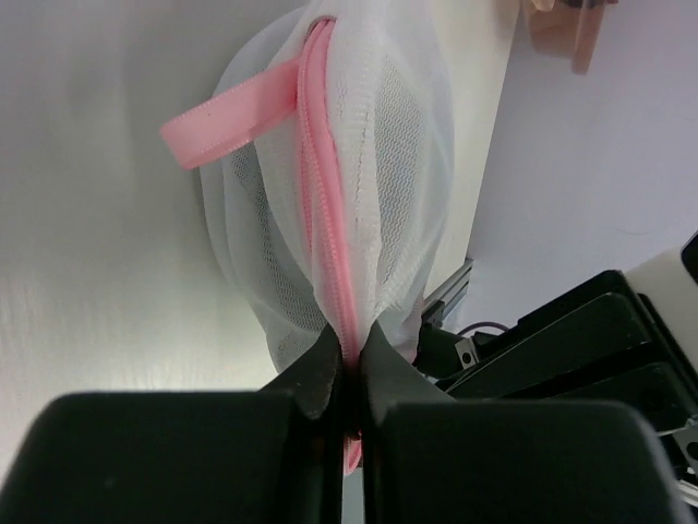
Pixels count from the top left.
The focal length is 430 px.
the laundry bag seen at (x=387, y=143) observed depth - 5 inches
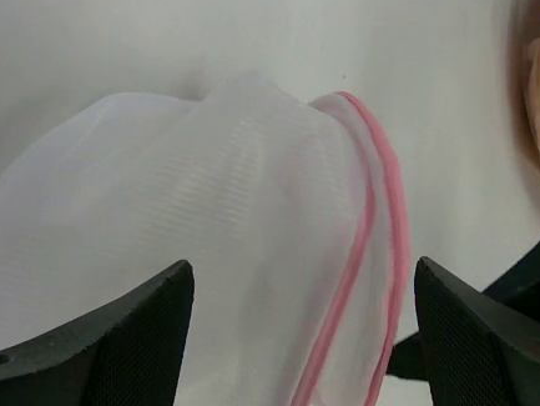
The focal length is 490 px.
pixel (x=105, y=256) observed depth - 9 inches
